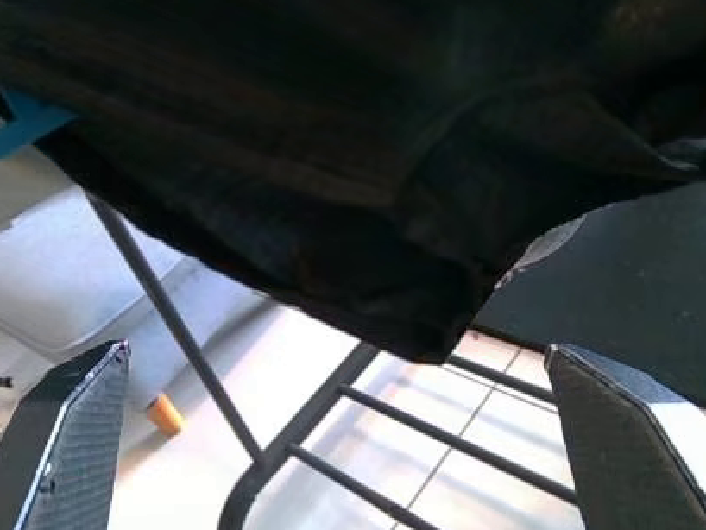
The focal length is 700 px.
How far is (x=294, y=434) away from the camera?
0.793m

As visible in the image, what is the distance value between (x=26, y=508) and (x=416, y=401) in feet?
3.121

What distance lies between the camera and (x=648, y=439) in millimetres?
85

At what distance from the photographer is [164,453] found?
3.470 feet

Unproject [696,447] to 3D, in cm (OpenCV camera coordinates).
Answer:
(3.8, 2.1, 8.2)

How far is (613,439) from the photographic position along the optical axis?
0.093m

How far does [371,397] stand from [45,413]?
850mm

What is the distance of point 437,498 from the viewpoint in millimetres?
887

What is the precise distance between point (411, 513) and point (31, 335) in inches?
20.47

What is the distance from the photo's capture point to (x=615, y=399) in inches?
3.63

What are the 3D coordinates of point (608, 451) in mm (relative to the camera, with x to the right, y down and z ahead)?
(33, 25, 95)

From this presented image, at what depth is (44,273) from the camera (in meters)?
0.873

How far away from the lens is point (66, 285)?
0.842m

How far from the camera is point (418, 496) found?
893mm

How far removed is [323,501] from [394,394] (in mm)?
184

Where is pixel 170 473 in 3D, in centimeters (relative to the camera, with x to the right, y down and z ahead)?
(-27.8, 31.6, 102.6)

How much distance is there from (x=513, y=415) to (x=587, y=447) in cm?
87.3
